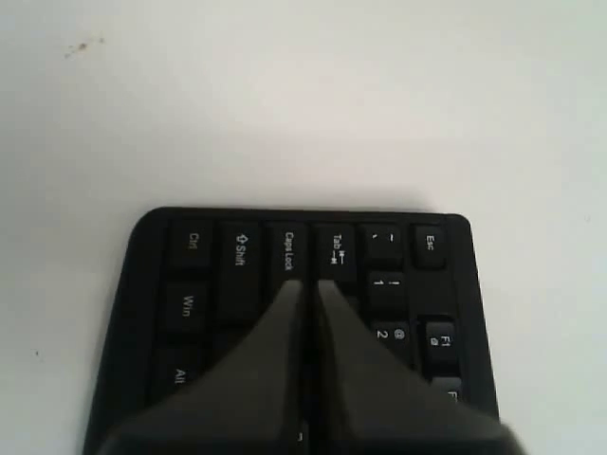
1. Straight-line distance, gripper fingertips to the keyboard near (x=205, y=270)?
0.069 m
